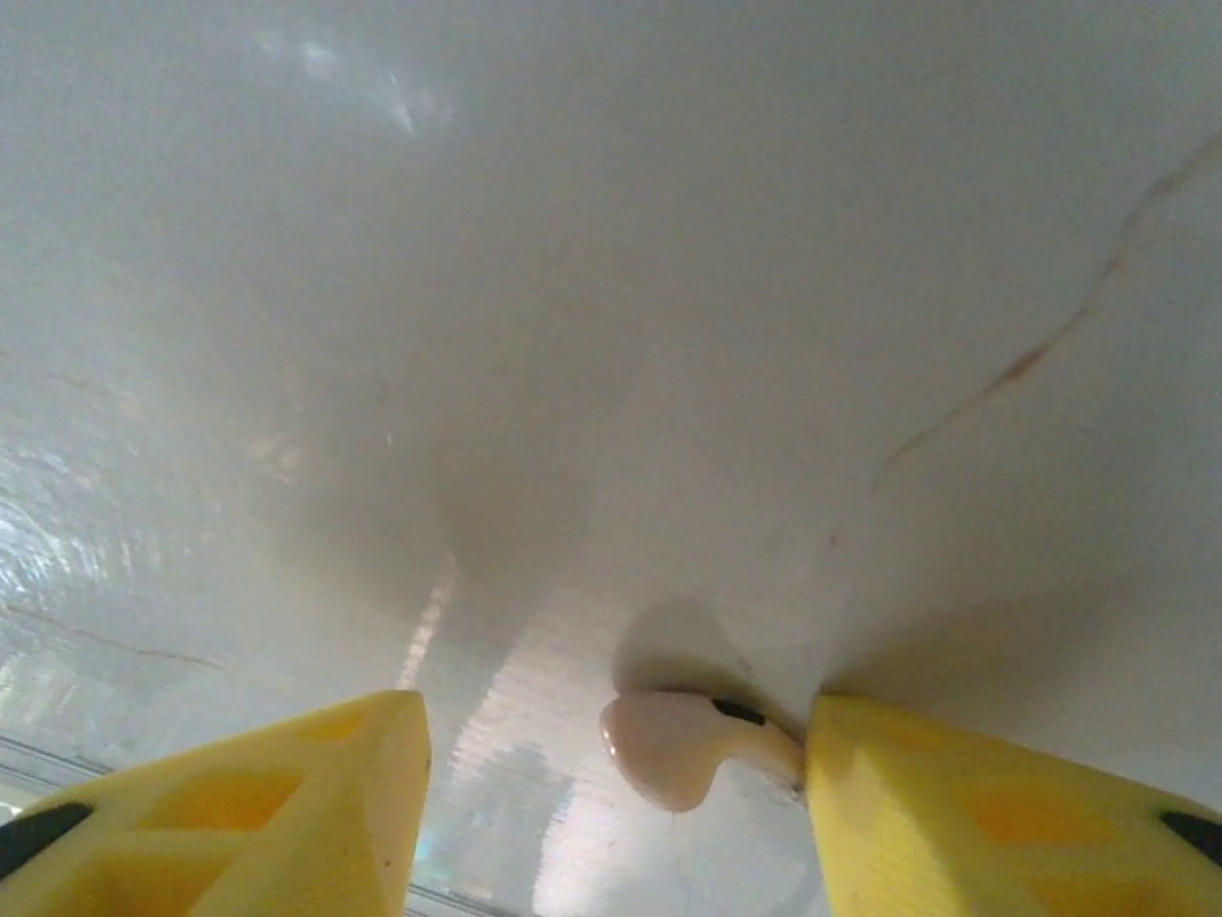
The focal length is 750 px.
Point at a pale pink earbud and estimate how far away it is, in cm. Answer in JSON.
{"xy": [669, 740], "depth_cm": 8.5}
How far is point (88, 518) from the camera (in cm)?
9.7
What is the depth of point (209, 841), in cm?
5.9
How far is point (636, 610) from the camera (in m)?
0.084
